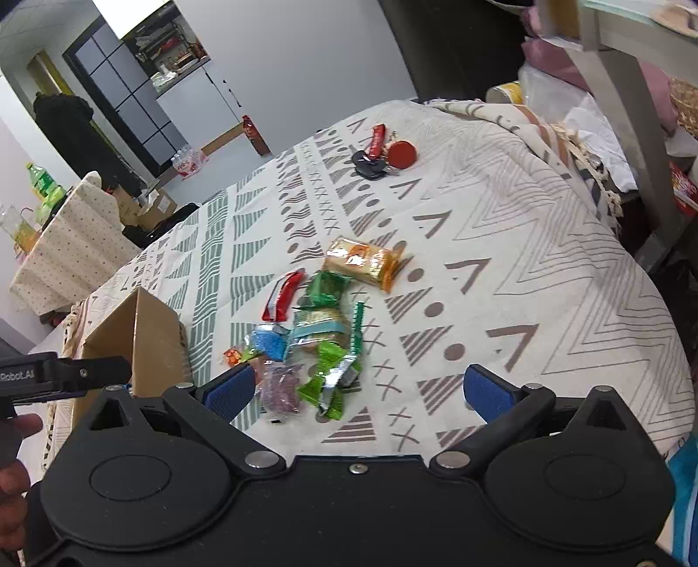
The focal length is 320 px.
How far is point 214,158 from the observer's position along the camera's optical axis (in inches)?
93.30

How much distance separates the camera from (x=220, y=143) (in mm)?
2456

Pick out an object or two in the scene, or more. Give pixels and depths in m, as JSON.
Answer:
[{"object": "orange cracker pack", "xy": [362, 262], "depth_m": 0.334}, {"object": "purple candy", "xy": [281, 387], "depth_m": 0.278}, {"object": "red bar", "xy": [284, 294], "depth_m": 0.368}, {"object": "open cardboard box", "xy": [144, 331], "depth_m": 0.315}]

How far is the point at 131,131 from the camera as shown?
245.6 cm

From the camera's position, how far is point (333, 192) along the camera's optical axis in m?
0.473

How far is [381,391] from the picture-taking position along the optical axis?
26.2 centimetres

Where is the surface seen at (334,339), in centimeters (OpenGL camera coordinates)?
(-2.1, -4.7, -29.0)

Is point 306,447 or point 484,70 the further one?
point 484,70

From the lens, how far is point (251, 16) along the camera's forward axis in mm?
1012

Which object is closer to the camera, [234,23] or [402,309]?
[402,309]

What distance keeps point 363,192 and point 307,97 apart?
4.145ft

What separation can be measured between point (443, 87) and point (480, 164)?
0.326 m

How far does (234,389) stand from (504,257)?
0.849 ft

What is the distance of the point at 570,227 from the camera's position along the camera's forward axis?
0.803ft

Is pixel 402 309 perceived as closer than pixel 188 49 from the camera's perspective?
Yes

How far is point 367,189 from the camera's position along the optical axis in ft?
1.436

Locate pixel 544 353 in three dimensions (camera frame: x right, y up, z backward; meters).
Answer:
(0.141, -0.051, -0.214)

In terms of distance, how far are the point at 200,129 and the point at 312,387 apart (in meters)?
2.829
